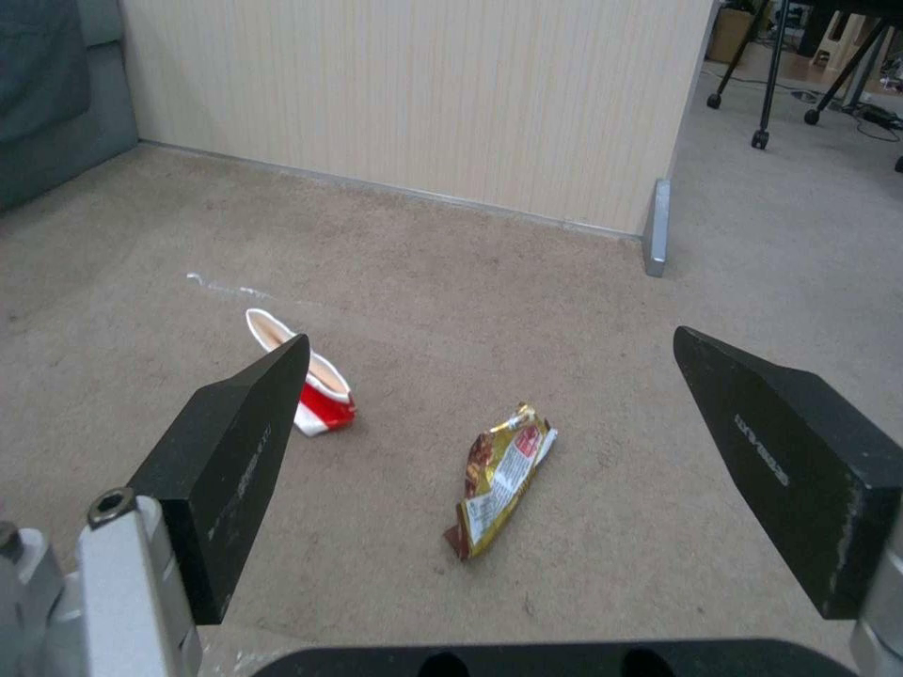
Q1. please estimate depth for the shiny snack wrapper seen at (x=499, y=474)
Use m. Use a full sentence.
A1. In this image, the depth of the shiny snack wrapper seen at (x=499, y=474) is roughly 0.523 meters.

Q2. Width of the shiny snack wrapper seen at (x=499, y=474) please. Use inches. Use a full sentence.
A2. The real width of the shiny snack wrapper seen at (x=499, y=474) is roughly 2.7 inches.

